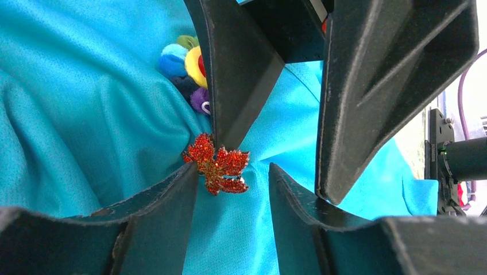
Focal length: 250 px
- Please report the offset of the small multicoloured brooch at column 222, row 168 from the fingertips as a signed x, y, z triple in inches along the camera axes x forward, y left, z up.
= [-0.2, 0.2, 0.0]
